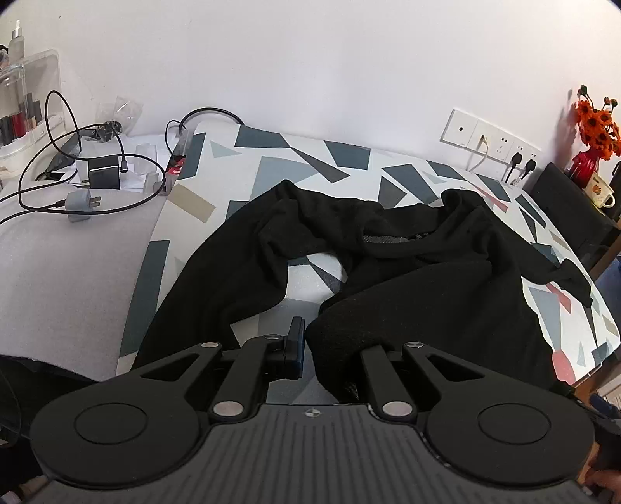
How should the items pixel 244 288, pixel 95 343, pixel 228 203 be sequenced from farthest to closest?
1. pixel 228 203
2. pixel 244 288
3. pixel 95 343

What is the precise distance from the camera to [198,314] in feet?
0.84

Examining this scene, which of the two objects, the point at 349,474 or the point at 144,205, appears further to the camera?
the point at 144,205

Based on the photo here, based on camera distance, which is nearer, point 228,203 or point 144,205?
point 144,205

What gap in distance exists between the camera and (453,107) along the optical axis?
0.57 metres

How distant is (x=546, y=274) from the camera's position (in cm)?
43.2

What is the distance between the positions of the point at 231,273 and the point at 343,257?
0.447ft

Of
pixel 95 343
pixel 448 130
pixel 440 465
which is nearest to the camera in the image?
pixel 440 465

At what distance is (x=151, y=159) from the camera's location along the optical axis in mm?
419

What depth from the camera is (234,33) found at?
401 mm

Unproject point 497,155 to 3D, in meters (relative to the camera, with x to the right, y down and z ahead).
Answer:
(0.538, -0.294, 0.678)

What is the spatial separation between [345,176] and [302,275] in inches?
9.75

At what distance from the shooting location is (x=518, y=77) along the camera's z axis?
0.50 m

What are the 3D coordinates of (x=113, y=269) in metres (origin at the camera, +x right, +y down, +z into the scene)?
(-0.209, 0.014, 0.252)

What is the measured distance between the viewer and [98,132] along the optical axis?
41.9 centimetres

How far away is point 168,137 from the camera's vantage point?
18.73 inches

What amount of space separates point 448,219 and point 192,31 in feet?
1.85

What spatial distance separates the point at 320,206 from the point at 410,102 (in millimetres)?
390

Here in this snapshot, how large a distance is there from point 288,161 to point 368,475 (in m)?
0.51

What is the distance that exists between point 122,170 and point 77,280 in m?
0.23

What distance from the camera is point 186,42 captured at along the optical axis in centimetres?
39.0

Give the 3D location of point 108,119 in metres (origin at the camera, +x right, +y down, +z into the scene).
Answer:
(-0.419, -0.281, 0.433)

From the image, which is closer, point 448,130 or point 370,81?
point 370,81
